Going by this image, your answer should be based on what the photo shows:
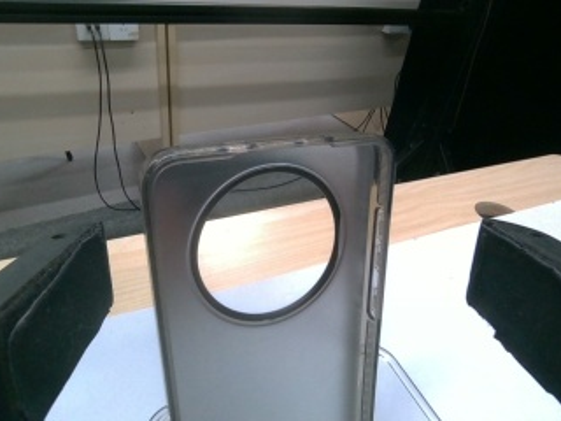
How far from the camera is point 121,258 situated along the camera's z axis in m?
0.298

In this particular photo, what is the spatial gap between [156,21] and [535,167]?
745 mm

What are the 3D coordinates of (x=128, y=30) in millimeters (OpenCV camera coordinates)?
(-456, -539, 1102)

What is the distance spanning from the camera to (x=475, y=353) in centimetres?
25.4

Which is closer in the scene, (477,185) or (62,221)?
(477,185)

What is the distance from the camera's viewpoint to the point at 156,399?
200 millimetres

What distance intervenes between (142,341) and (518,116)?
1495mm

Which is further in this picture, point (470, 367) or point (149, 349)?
point (470, 367)

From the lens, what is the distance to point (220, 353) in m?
0.124

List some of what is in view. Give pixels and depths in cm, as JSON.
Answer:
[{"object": "phone case", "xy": [265, 297], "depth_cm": 26.6}]

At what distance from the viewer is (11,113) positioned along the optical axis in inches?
41.67

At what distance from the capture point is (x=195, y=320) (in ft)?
0.379

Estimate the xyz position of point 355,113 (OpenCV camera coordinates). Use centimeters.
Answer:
(39.0, -51.7, 205.6)

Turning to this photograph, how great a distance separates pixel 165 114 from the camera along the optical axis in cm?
132.7

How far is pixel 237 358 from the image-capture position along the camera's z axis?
0.127 metres

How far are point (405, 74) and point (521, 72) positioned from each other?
37.8 centimetres

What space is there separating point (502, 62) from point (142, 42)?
3.940 ft

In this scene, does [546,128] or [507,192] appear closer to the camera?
[507,192]
